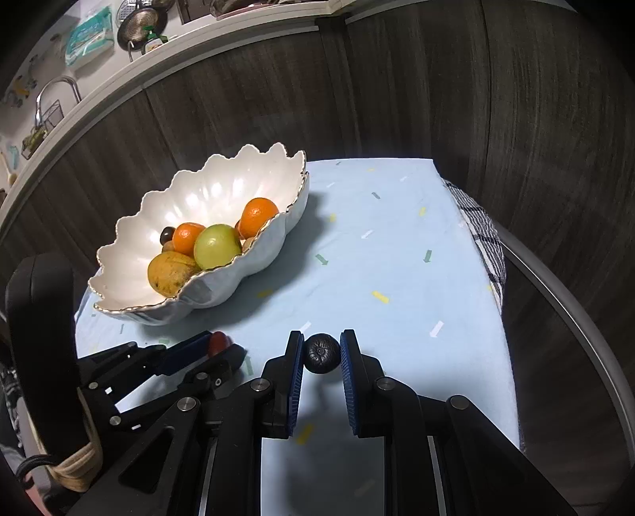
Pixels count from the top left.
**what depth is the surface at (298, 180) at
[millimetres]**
235mm

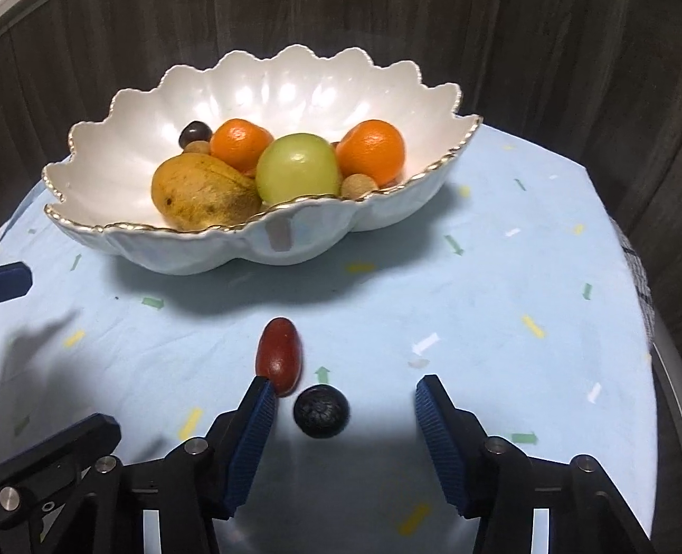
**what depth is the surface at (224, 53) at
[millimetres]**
389mm

